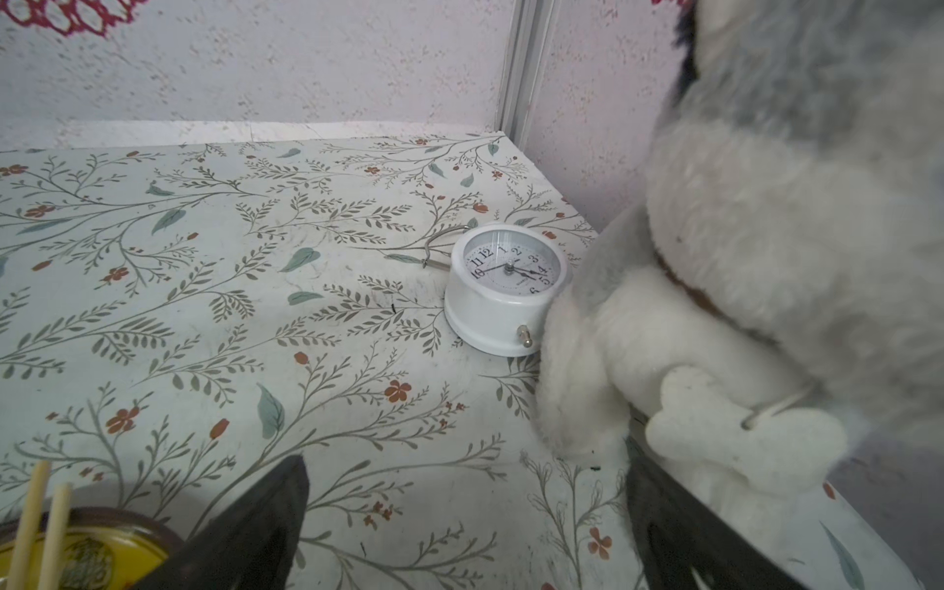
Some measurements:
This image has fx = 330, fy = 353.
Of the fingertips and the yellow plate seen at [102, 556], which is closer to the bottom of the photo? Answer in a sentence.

The yellow plate seen at [102, 556] is nearer the bottom of the photo than the fingertips.

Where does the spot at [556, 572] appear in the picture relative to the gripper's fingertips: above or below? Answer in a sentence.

In the picture, the spot at [556, 572] is below the gripper's fingertips.

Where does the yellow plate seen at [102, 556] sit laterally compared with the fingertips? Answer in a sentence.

The lateral move that lines the hand up with the yellow plate is 14.1cm to the left.

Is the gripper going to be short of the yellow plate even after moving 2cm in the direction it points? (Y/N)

N

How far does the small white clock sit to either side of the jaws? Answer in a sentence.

Laterally, the small white clock lies away from the gripper tips by 2.1cm to the right.

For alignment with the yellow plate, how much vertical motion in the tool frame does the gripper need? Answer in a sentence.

Aligning the fingers with the yellow plate, as seen in the wrist camera, takes a vertical move of 5.5cm down.

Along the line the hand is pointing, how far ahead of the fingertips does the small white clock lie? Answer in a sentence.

The along-axis distance from the fingertips to the small white clock works out to 12.7cm.

